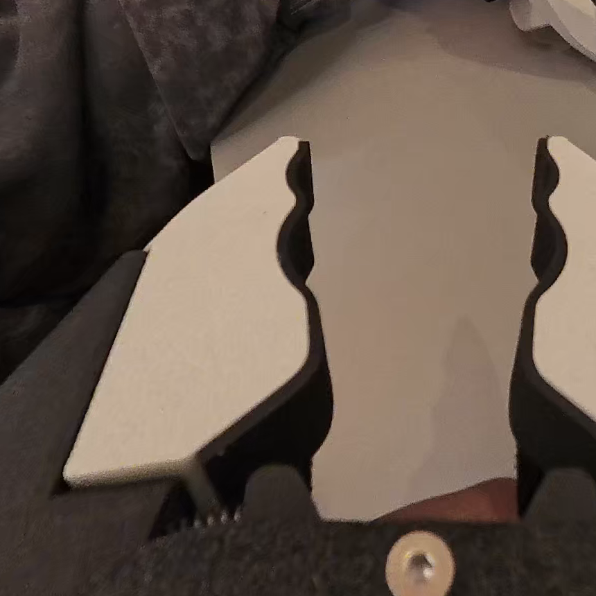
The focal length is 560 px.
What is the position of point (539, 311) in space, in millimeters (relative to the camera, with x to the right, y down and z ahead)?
(35, 2, 76)

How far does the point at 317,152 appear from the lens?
0.330m

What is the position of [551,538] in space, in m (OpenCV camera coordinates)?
(0.024, 0.022, 0.053)

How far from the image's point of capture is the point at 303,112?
0.354 metres

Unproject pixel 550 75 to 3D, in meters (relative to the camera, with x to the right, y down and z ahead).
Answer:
(0.140, -0.123, 0.272)

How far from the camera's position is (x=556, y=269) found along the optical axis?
3.28 inches

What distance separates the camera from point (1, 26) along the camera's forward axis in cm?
38.3

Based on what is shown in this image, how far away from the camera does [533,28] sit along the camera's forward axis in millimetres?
272

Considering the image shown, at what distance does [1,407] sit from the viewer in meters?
0.080

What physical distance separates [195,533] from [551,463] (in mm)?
44

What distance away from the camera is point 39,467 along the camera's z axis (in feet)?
0.241

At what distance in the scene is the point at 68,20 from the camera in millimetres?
375

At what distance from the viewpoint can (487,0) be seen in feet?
0.994
